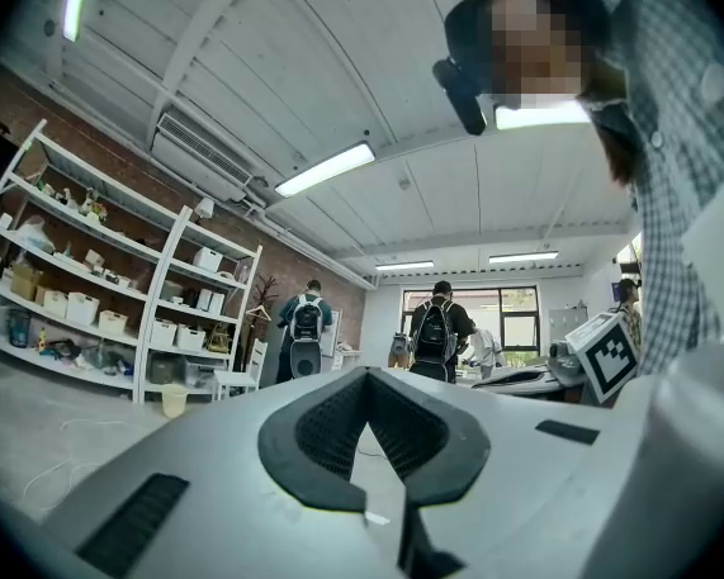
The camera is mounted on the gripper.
Distance of the point at (337, 128) from the lens in m? No need to be exact. Return JSON. -> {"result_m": 1.4}
Length of the straight line joining the point at (449, 270) and the point at (288, 264) in m? No need to be exact. Return JSON. -> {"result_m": 3.7}
Could you tell me how far apart the point at (496, 123) and the point at (298, 288) really are in m? No need to be exact. Return JSON. -> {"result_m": 3.6}
More than 2 metres between the camera and the point at (288, 264)? Return JSON. -> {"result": true}
Straight-line distance, the point at (337, 128) to the point at (249, 331) in m? No need to be exact. Return JSON. -> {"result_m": 2.8}
between the point at (449, 270) and the point at (298, 288) which is further from camera
Return JSON. -> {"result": "point at (449, 270)"}
